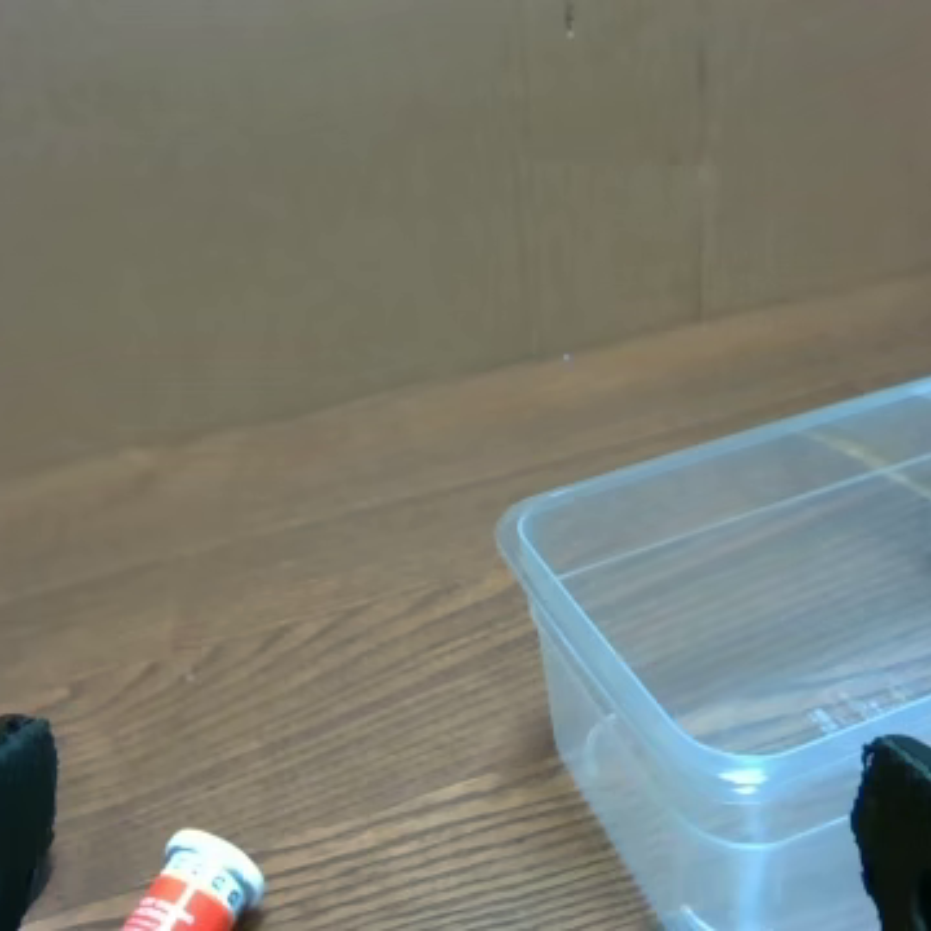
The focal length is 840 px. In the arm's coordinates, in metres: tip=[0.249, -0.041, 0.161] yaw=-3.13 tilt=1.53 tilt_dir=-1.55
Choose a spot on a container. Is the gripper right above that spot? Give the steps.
Container: pixel (769, 629)
Spot straight below the gripper: below the image
Offset right in the image ~ 0.112 m
Offset up in the image ~ 0.209 m
Image right, in the arm's axes = (cos(yaw), sin(yaw)) = (cos(-3.13), sin(-3.13)) = (-1.000, -0.012)
Image up, in the arm's axes = (-sin(yaw), cos(yaw)) = (0.012, -1.000)
Move = offset right * image right + offset up * image up = 0.112 * (-1.000, -0.012) + 0.209 * (0.012, -1.000) = (-0.109, -0.210) m
New position = tip + move = (0.249, -0.041) + (-0.109, -0.210) = (0.140, -0.251) m
Distance to move = sqrt((-0.109)**2 + (-0.210)**2) = 0.237 m
Lined up (within 0.02 m)? 0.237 >= 0.02, so no
